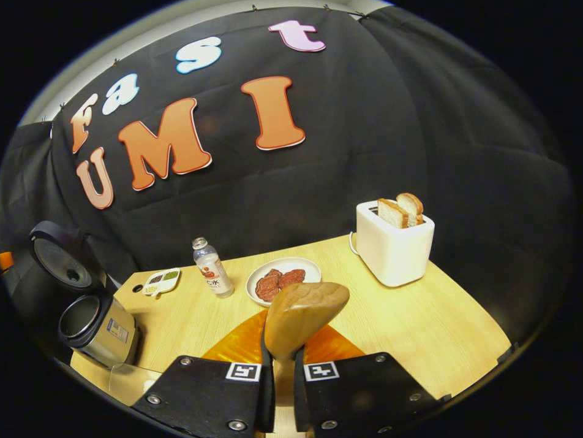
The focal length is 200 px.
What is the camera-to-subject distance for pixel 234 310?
1.394 ft

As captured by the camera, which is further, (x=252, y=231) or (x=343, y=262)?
(x=252, y=231)

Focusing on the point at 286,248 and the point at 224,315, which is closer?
the point at 224,315

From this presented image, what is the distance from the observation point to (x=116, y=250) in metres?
0.660

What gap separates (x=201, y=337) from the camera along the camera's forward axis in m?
0.334

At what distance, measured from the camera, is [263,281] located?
1.663 feet

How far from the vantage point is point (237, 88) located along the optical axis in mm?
490

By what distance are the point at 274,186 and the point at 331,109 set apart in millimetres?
358

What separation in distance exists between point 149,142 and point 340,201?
739 millimetres

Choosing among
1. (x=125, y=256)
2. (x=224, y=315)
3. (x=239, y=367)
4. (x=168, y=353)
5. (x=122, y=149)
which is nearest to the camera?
(x=239, y=367)

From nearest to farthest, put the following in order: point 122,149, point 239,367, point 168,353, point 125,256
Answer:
1. point 239,367
2. point 168,353
3. point 122,149
4. point 125,256

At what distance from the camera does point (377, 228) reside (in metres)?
0.385

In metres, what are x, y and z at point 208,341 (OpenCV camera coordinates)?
(-0.178, 0.306, 0.322)

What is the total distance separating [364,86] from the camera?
20.18 inches

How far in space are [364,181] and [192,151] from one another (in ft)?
1.968

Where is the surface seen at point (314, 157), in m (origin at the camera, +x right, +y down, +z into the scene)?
(0.077, -0.225, 0.610)

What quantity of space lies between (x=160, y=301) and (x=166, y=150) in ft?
1.911

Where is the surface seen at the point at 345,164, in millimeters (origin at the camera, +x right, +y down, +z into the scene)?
(182, -209, 623)

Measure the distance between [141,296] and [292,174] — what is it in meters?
0.748

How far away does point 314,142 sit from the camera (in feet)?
1.930

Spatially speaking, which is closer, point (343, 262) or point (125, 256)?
point (343, 262)

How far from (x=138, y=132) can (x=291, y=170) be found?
1.972 ft

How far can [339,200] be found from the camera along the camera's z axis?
0.674m
